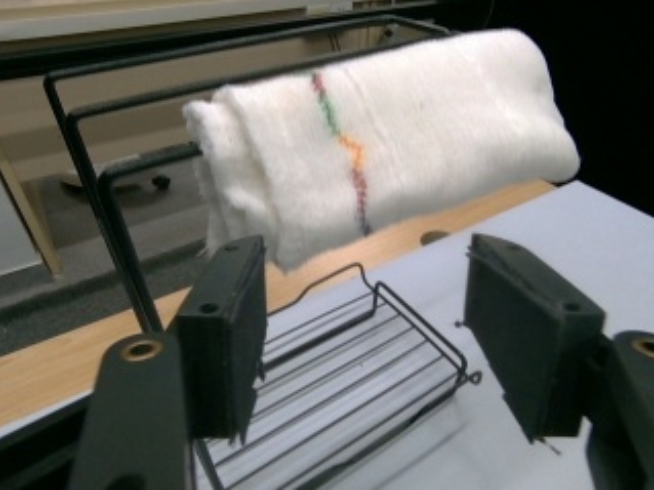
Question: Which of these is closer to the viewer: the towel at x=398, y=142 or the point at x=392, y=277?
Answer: The towel at x=398, y=142

